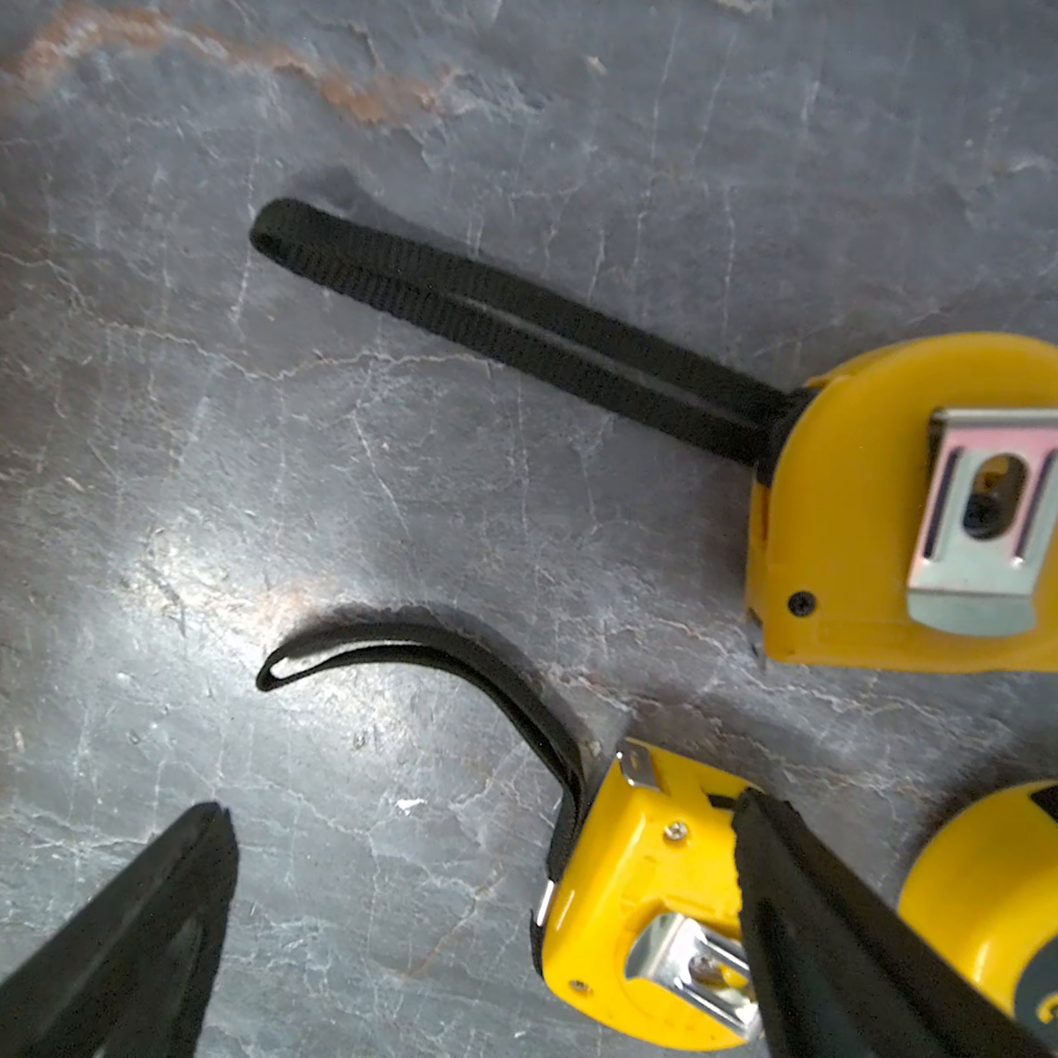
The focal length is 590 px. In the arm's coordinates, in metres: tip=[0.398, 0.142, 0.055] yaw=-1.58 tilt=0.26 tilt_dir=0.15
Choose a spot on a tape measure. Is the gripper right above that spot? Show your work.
Tape measure: pixel (951, 501)
Spot straight below the gripper: (491, 701)
Error right in the image ≈ 0.075 m
Error up in the image ≈ 0.053 m
Image right, in the arm's axes = (cos(yaw), sin(yaw)) = (cos(-1.58), sin(-1.58)) = (-0.009, -1.000)
Image up, in the arm's axes = (-sin(yaw), cos(yaw)) = (1.000, -0.009)
Move = error right × image right + error up × image up = 0.075 × (-0.009, -1.000) + 0.053 × (1.000, -0.009) = (0.052, -0.075) m
Target = tip + move = (0.398, 0.142) + (0.052, -0.075) = (0.450, 0.067) m
Distance to move = √(0.052² + (-0.075)²) = 0.091 m
Lined up (within 0.02 m)? 0.091 ≥ 0.02, so no
